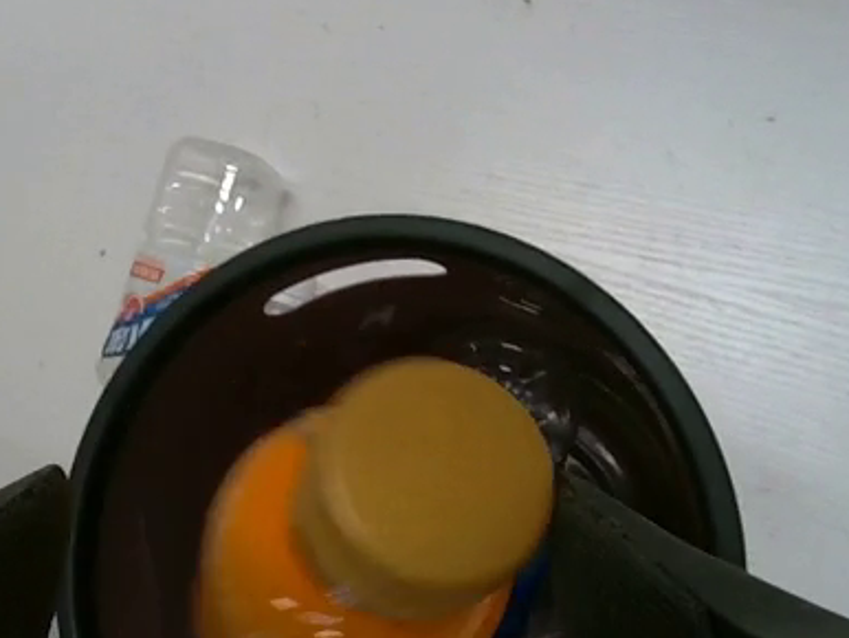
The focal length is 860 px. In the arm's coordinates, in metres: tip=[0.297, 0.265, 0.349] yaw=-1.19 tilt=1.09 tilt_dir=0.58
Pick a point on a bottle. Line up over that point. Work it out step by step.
Bottle: pixel (221, 196)
Going straight down, the gripper lands at: (550, 525)
Gap right in the image ≈ -0.172 m
Gap up in the image ≈ 0.185 m
Image right, in the arm's axes = (cos(yaw), sin(yaw)) = (cos(-1.19), sin(-1.19)) = (0.372, -0.928)
Image up, in the arm's axes = (-sin(yaw), cos(yaw)) = (0.928, 0.372)
Move = gap right × image right + gap up × image up = -0.172 × (0.372, -0.928) + 0.185 × (0.928, 0.372) = (0.108, 0.228) m
New position = tip + move = (0.297, 0.265) + (0.108, 0.228) = (0.405, 0.493) m
Distance to move = √(0.108² + 0.228²) = 0.252 m
Lined up before moving (within 0.02 m)? 0.252 ≥ 0.02, so no
